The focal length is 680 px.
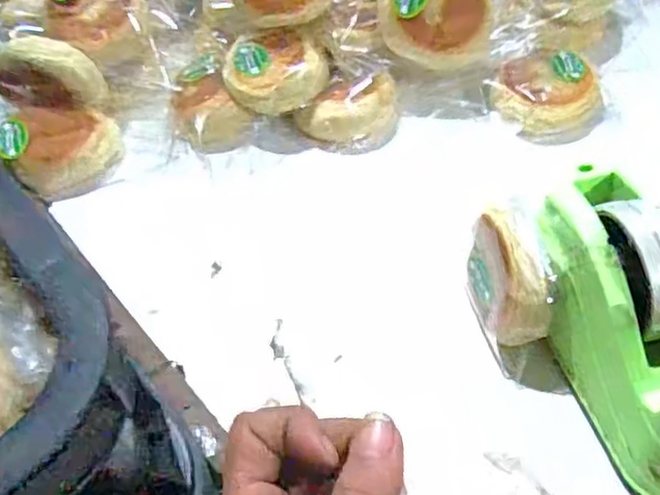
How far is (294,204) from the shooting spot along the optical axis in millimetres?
578

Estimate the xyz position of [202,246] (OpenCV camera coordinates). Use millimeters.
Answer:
(-104, 0, 557)

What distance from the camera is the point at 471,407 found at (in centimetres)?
45.4

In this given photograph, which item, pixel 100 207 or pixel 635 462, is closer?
pixel 635 462

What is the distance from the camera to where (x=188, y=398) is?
1.511ft

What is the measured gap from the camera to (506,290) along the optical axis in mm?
436

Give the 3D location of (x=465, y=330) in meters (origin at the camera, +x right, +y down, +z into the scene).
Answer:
(0.097, 0.060, 0.487)

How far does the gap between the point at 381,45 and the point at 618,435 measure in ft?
1.224

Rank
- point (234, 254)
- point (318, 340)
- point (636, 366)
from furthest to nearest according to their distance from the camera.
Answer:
1. point (234, 254)
2. point (318, 340)
3. point (636, 366)

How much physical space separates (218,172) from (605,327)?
352 mm

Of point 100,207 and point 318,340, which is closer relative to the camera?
point 318,340

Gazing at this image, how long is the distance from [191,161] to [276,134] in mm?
80

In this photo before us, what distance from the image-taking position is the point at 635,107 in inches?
23.76

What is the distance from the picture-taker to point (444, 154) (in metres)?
0.585

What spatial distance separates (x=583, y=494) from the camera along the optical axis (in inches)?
16.41

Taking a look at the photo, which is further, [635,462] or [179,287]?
[179,287]

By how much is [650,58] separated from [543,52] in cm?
11.4

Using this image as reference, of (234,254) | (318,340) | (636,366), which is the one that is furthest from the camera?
(234,254)

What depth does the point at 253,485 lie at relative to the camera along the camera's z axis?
241mm

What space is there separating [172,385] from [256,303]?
9.1 centimetres

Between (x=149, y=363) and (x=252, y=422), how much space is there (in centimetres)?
25.0

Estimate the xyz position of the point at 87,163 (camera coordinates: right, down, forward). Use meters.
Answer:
(-0.209, -0.072, 0.593)

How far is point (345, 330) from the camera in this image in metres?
0.499
